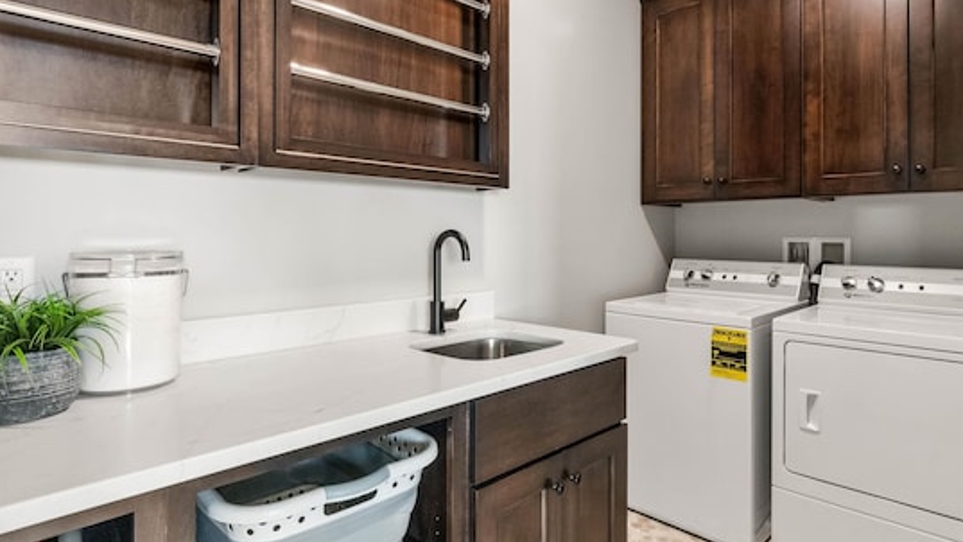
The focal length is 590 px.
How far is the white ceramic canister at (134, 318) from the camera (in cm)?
115.7
